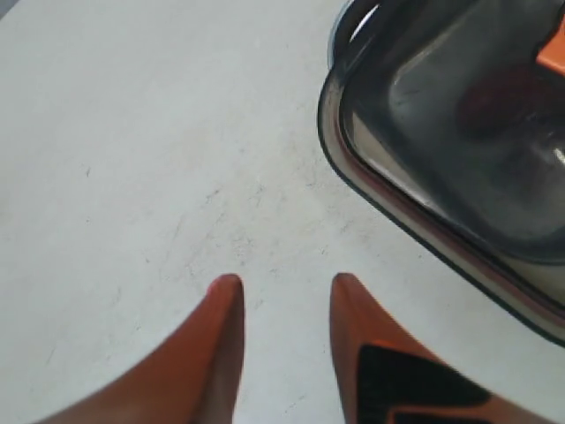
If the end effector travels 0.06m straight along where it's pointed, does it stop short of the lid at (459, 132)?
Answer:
yes
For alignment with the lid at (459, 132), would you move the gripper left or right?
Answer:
right
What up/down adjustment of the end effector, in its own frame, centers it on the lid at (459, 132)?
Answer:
up: 0.021m
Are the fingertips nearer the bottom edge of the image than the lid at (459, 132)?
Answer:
yes
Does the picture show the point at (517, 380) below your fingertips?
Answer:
yes
